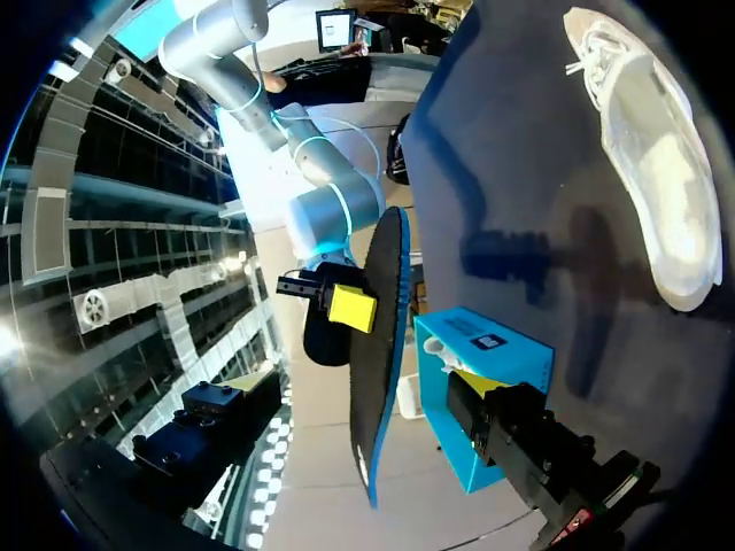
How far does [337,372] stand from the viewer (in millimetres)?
2543

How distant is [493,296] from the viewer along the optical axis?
1.539ft

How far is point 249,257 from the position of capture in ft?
20.639

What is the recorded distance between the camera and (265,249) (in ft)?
7.214

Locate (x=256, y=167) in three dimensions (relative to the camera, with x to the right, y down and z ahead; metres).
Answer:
(-0.832, -0.880, 1.585)

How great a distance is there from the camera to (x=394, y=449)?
68.41 inches

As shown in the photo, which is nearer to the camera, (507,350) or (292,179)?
(507,350)

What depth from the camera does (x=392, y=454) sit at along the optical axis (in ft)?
5.547

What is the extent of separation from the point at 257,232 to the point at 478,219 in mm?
2103

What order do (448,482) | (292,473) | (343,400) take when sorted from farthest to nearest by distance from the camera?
(343,400)
(292,473)
(448,482)

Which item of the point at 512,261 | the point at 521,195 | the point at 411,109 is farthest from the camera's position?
the point at 411,109

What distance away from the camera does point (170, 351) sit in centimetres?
339.3

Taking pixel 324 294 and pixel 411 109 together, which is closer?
pixel 324 294

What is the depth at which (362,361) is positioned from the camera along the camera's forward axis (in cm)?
16.2

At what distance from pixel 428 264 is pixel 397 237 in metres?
0.768

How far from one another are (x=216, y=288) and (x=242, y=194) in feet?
14.362

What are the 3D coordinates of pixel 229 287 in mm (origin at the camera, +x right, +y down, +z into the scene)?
(-3540, 156, 5634)

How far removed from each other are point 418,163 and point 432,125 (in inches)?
7.33

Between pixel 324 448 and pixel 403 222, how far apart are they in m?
2.305

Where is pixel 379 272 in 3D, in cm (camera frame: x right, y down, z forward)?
(0.9, -0.5, 14.7)

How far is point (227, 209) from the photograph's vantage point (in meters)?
5.472

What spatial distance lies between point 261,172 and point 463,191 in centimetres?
165.1

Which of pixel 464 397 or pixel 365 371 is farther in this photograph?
pixel 365 371
